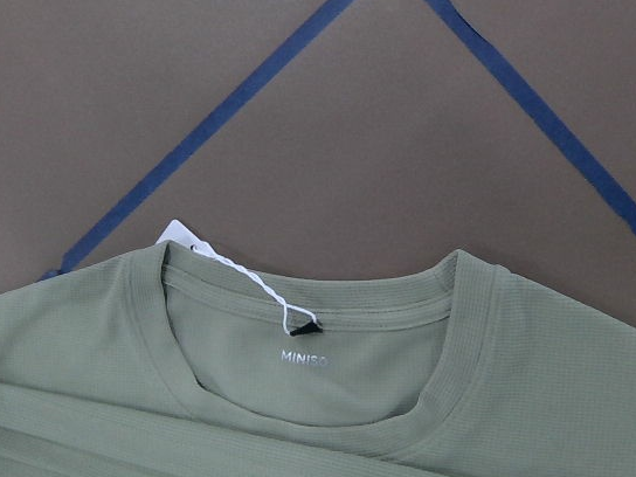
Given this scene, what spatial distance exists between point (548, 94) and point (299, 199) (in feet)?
0.45

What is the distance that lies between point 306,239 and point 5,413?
0.21 m

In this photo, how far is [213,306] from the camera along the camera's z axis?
30.1 centimetres

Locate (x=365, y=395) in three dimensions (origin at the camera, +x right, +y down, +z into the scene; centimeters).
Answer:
(2.5, 8.3, 28.8)

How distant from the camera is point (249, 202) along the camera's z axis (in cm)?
30.0

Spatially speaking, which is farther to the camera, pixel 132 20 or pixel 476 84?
pixel 132 20

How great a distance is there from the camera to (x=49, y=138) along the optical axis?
0.32 m

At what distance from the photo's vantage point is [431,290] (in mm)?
281

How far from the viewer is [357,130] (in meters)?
0.29

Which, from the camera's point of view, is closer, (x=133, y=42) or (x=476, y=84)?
(x=476, y=84)

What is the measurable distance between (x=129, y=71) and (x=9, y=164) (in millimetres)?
94

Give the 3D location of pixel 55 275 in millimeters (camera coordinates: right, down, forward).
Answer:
(-156, 22, 323)

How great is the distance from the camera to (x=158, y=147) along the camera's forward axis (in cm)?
31.0

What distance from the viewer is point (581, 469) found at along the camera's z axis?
0.27 m

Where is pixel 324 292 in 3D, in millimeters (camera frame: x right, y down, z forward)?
(3, 29, 291)

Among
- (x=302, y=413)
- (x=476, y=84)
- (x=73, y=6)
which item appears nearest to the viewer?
(x=476, y=84)

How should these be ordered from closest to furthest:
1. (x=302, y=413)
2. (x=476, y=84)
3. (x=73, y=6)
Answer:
(x=476, y=84) < (x=302, y=413) < (x=73, y=6)

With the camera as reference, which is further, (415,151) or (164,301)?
(164,301)

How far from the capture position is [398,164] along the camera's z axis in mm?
283

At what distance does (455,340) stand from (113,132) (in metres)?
0.22

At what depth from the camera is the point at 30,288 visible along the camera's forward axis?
0.32 metres

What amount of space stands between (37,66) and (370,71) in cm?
19.8

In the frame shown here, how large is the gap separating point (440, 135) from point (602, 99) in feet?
0.26
